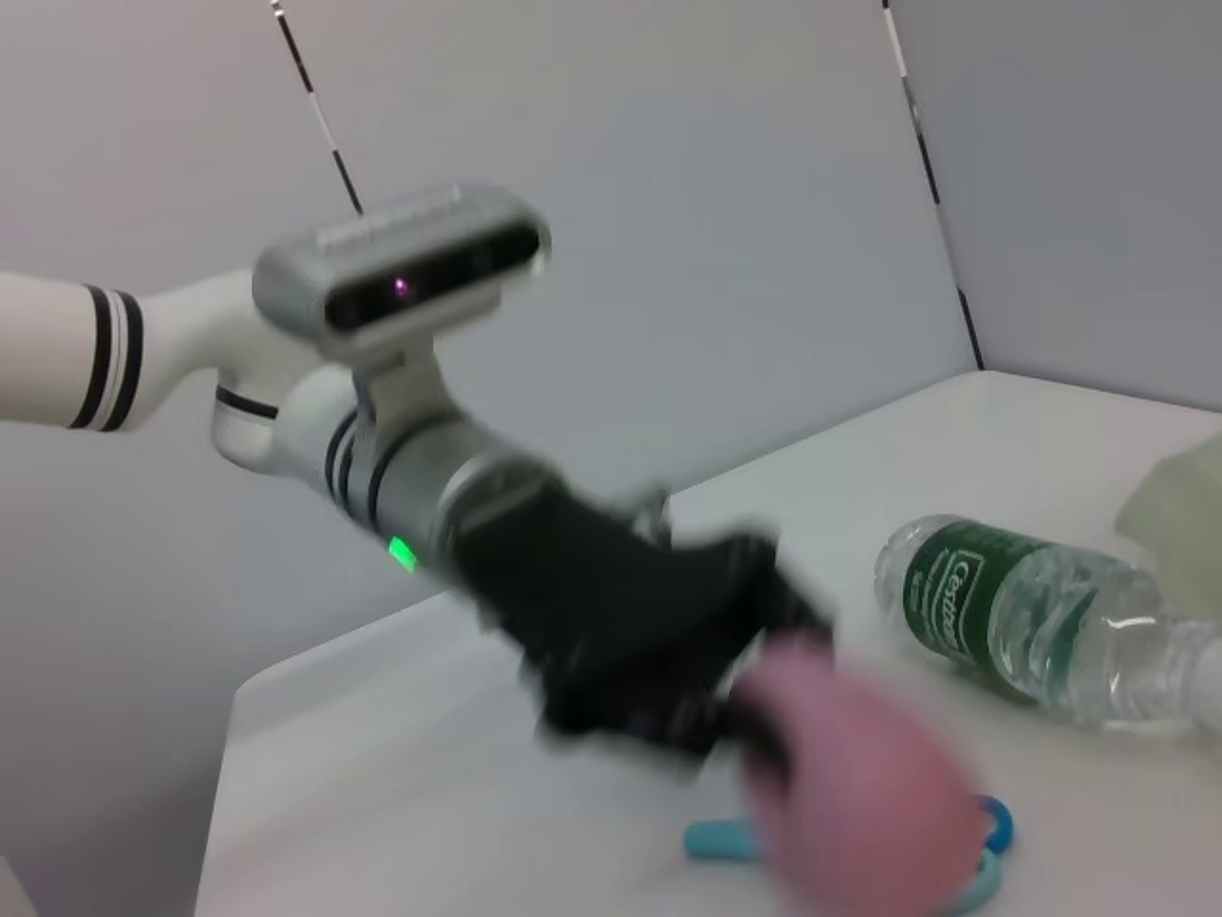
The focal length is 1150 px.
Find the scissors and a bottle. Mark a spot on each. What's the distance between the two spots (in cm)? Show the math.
Scissors: pixel (728, 839), depth ≈ 43.6 cm
Bottle: pixel (1066, 629), depth ≈ 41.1 cm
Offset across the image ≈ 14.3 cm
Depth offset = 43.6 − 41.1 = 2.5 cm
Distance = √(offset across the image² + depth offset²) = √(14.3² + 2.5²) = 14.5 cm
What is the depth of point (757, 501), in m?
0.79
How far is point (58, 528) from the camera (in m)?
0.77
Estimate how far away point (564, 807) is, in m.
0.51
